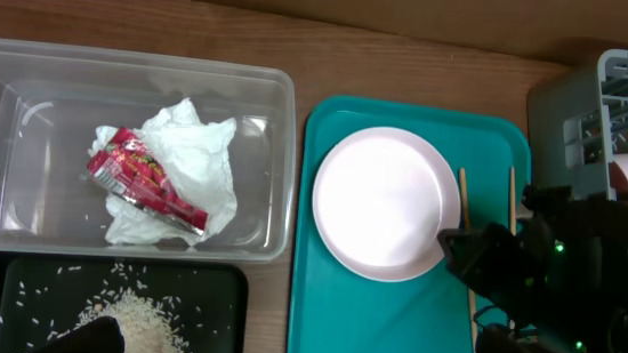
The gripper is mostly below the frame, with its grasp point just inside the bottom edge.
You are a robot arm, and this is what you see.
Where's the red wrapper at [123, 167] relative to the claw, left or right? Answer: left
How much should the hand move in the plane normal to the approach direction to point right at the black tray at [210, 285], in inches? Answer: left by 4.1 in, then down by 7.6 in
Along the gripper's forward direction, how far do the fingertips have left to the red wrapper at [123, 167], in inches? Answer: about 11.3 in
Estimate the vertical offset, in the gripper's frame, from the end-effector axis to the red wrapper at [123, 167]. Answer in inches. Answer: down by 2.3 in
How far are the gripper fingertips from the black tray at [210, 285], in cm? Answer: about 34.8 cm
